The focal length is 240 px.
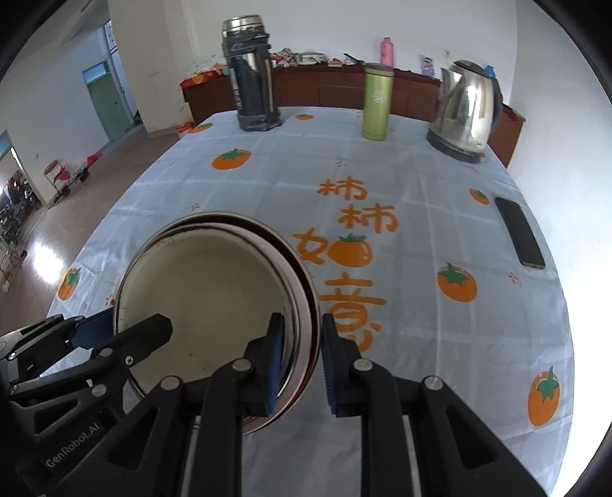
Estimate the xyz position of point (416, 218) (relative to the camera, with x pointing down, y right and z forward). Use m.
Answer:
(-0.065, 0.174, 0.315)

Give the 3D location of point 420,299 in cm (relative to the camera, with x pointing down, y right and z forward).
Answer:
(4.3, 13.9, 24.2)

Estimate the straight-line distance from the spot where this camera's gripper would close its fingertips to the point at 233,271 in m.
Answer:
0.052

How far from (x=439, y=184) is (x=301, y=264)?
38.6cm

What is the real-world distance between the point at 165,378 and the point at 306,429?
0.547ft

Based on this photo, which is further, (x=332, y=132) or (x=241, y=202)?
(x=332, y=132)

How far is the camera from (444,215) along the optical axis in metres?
0.315

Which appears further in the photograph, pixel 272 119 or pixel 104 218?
pixel 272 119

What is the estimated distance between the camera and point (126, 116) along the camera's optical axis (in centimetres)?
371.2

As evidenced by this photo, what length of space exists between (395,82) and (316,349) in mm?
2242

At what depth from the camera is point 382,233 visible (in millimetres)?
303

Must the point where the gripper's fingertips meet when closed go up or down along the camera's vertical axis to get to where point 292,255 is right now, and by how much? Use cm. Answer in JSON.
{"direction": "up", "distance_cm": 4.0}

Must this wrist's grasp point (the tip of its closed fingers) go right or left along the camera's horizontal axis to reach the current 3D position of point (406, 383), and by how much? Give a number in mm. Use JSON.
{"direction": "right", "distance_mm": 38}

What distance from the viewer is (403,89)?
147.7cm

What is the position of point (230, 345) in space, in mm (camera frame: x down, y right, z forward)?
(53, -44, 138)

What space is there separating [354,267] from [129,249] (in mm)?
371

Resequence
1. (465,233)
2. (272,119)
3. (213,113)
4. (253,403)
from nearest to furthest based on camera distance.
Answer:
(253,403) < (465,233) < (272,119) < (213,113)

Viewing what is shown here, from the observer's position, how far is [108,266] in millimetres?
316

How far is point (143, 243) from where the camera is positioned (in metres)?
0.336

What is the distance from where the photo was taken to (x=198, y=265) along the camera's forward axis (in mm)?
137

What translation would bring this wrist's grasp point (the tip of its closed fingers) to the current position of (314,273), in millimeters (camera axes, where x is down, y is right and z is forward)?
(-22, 16, 144)

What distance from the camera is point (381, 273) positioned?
26.6 centimetres

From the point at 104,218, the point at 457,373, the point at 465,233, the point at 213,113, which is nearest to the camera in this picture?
the point at 457,373

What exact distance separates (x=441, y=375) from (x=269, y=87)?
2.062 feet

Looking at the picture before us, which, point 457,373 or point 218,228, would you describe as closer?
point 218,228

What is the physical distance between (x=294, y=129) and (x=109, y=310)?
22.10 inches

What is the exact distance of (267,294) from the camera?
5.27 inches
